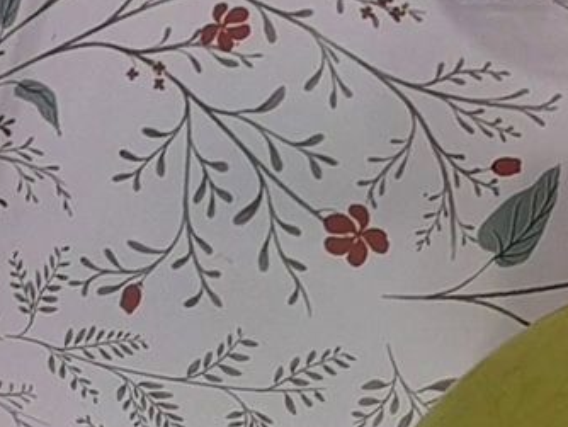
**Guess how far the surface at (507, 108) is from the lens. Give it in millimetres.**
Approx. 156 millimetres

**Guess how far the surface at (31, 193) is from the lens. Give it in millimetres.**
Approx. 200 millimetres

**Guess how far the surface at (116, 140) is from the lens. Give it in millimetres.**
Approx. 188 millimetres

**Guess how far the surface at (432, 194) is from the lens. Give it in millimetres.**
Approx. 164 millimetres

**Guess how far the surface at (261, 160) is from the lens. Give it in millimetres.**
Approx. 176 millimetres

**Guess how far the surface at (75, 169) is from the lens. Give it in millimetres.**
Approx. 194 millimetres

